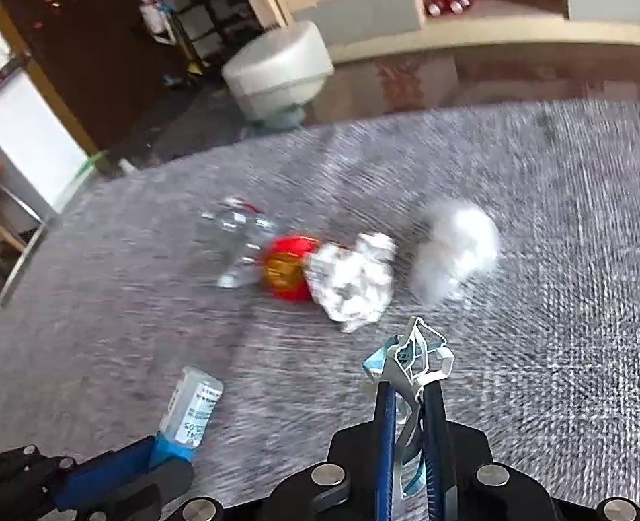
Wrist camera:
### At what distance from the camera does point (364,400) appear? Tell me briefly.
Point (364,400) has a depth from the camera of 0.193 m.

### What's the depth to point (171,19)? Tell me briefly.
Point (171,19) is at a depth of 1.818 m.

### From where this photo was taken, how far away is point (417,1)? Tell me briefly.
The estimated depth of point (417,1) from the camera is 1.216 m.

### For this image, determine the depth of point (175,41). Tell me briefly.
From the lens, point (175,41) is about 1.930 m away.

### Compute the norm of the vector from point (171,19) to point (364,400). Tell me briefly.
A string stretched from point (171,19) to point (364,400) would measure 2.264 m.

